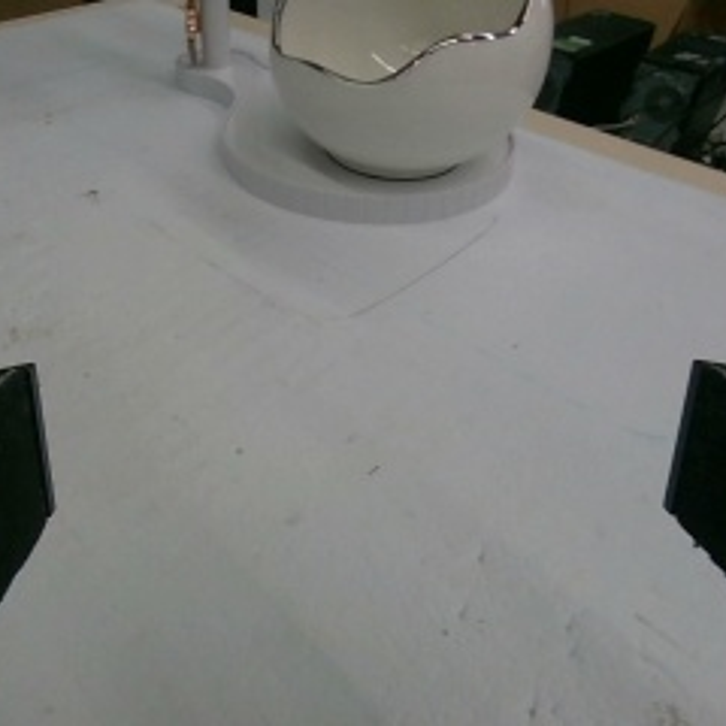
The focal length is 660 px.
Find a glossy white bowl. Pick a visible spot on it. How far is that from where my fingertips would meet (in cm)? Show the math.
Where the fingertips would meet: at (339, 400), depth ≈ 11.2 cm
Glossy white bowl: at (409, 77), depth ≈ 27.1 cm
Ahead = object depth - fingertip depth = 27.1 - 11.2 = 15.9 cm
Right of the fingertips ≈ 4.2 cm
Down from the fingertips ≈ -12.4 cm
Straight-line distance = √(ahead² + right² + down²) = √(15.9² + 4.2² + (-12.4)²) = 20.6 cm
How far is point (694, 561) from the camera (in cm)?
19.1
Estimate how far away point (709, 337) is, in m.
0.266
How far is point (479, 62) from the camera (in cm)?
27.1
